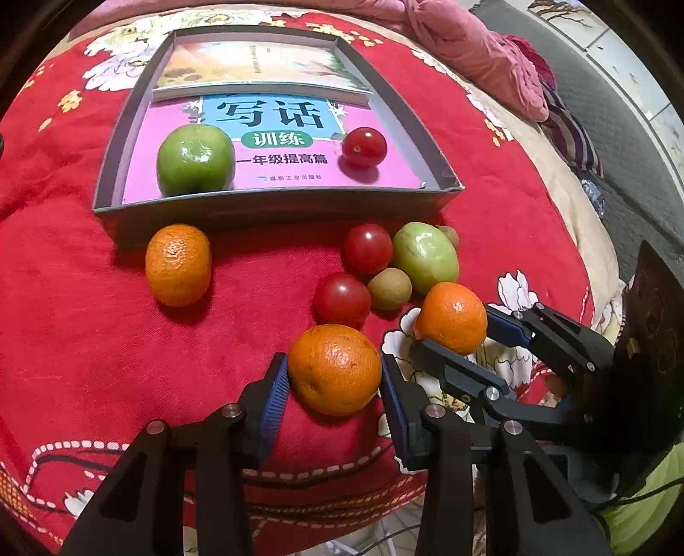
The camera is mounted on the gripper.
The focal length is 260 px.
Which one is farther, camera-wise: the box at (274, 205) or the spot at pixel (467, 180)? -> the spot at pixel (467, 180)
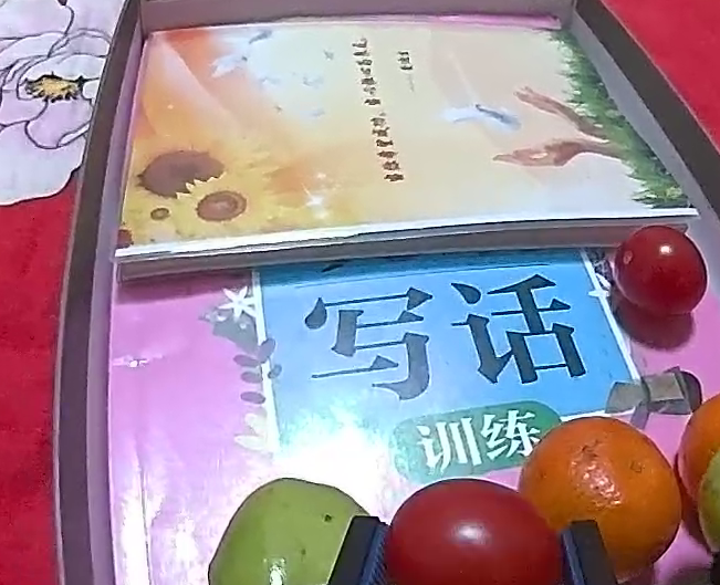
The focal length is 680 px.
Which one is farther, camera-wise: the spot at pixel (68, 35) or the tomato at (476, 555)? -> the spot at pixel (68, 35)
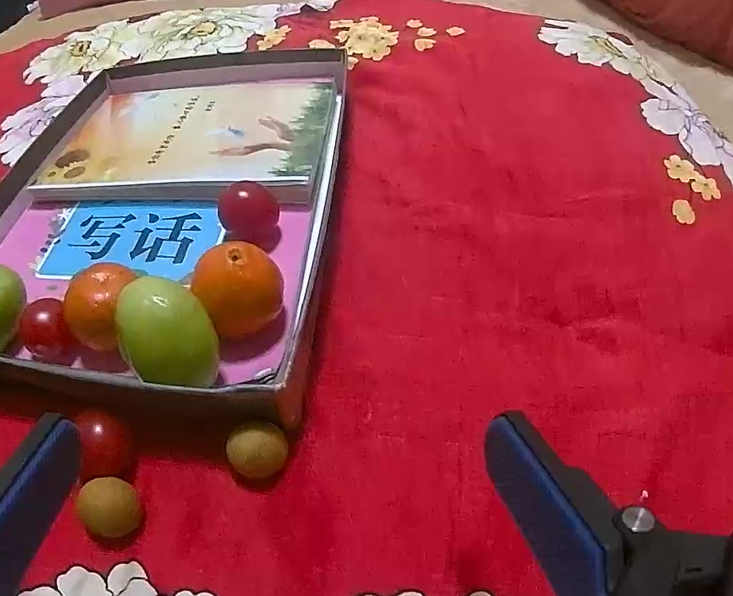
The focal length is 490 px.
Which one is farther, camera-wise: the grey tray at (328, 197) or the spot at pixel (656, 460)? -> the grey tray at (328, 197)
